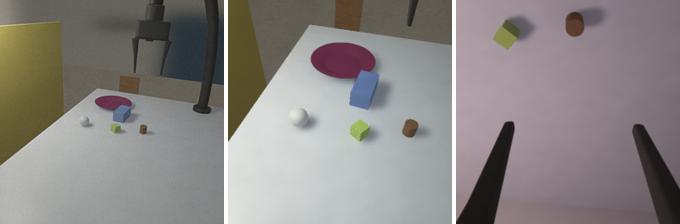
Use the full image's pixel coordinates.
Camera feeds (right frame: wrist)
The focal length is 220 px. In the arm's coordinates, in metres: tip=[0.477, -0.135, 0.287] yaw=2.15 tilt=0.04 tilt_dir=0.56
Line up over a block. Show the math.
Block: pixel (506, 35)
Spot straight below the gripper: (568, 11)
Offset right in the image ≈ -0.098 m
Offset up in the image ≈ -0.030 m
Image right, in the arm's axes = (cos(yaw), sin(yaw)) = (cos(2.15), sin(2.15)) = (-0.547, 0.837)
Image up, in the arm's axes = (-sin(yaw), cos(yaw)) = (-0.837, -0.547)
Move = offset right × image right + offset up × image up = -0.098 × (-0.547, 0.837) + (-0.030) × (-0.837, -0.547) = (0.079, -0.066) m
Target = tip + move = (0.477, -0.135) + (0.079, -0.066) = (0.556, -0.201) m
Length of the move = √(0.079² + (-0.066)²) = 0.103 m
Lined up already (within 0.02 m)? 0.103 ≥ 0.02, so no
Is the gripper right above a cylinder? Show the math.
Cylinder: pixel (574, 24)
Spot straight below the gripper: (568, 11)
Offset right in the image ≈ 0.009 m
Offset up in the image ≈ -0.010 m
Image right, in the arm's axes = (cos(yaw), sin(yaw)) = (cos(2.15), sin(2.15)) = (-0.547, 0.837)
Image up, in the arm's axes = (-sin(yaw), cos(yaw)) = (-0.837, -0.547)
Move = offset right × image right + offset up × image up = 0.009 × (-0.547, 0.837) + (-0.010) × (-0.837, -0.547) = (0.003, 0.013) m
Target = tip + move = (0.477, -0.135) + (0.003, 0.013) = (0.480, -0.122) m
Length of the move = √(0.003² + 0.013²) = 0.013 m
Lined up (within 0.02 m)? 0.013 < 0.02, so yes
